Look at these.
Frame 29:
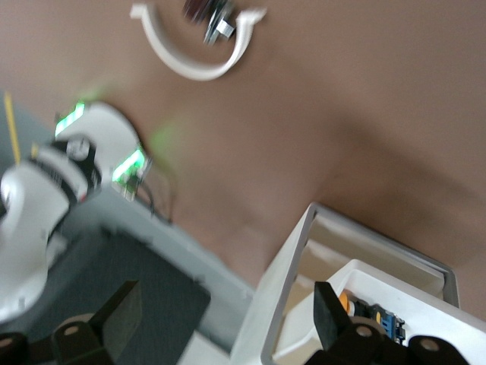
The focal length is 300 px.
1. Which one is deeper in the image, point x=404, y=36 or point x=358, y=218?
point x=358, y=218
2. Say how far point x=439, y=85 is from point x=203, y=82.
about 32.7 cm
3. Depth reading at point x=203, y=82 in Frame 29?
about 47.5 cm
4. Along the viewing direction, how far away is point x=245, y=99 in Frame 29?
about 46.5 cm
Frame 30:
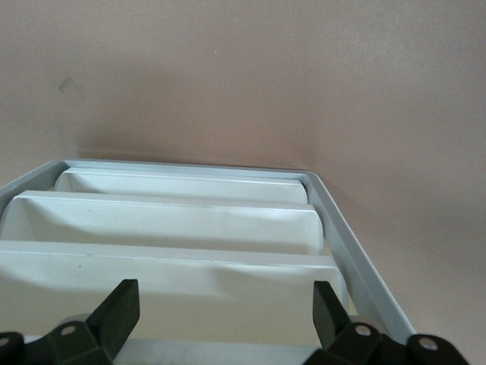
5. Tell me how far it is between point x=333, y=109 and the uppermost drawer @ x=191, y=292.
about 22.1 cm
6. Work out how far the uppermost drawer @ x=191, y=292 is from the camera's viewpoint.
about 19.7 cm
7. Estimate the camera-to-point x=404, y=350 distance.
about 10.0 cm
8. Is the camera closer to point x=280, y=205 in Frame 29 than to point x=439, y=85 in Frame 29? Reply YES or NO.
NO
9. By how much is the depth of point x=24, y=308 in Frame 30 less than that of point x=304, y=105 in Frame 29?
22.6 cm
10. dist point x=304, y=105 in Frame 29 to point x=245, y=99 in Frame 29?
about 9.5 cm
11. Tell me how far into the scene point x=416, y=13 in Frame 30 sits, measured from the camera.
about 26.3 cm
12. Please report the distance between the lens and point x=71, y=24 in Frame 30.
about 27.4 cm
